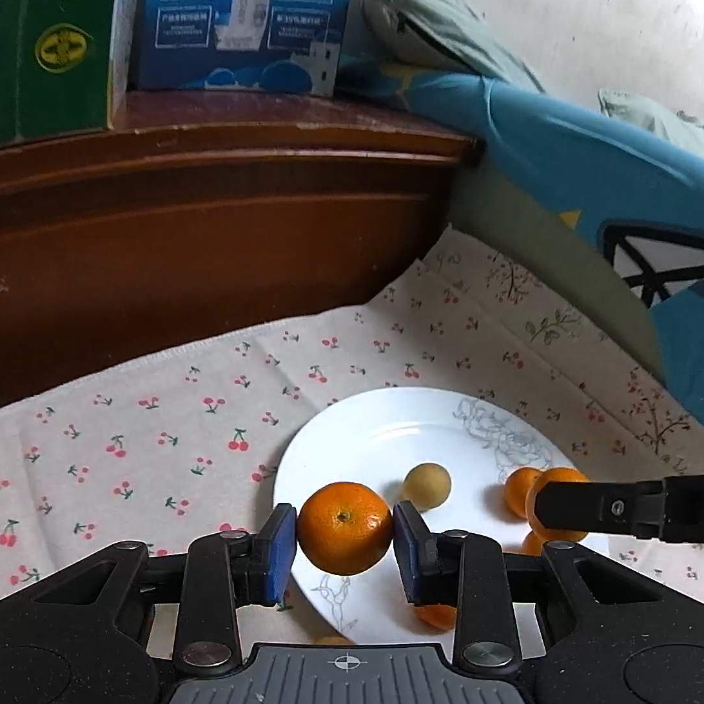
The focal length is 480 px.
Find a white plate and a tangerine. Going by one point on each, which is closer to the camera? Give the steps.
White plate: pixel (371, 436), depth ≈ 31.0 cm
Tangerine: pixel (345, 523), depth ≈ 14.0 cm
Compare the depths: 14.0 < 31.0
Answer: tangerine
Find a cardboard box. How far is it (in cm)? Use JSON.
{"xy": [242, 20], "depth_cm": 40.4}
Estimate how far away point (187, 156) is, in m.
0.273
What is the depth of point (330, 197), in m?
0.364
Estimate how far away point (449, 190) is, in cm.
42.0
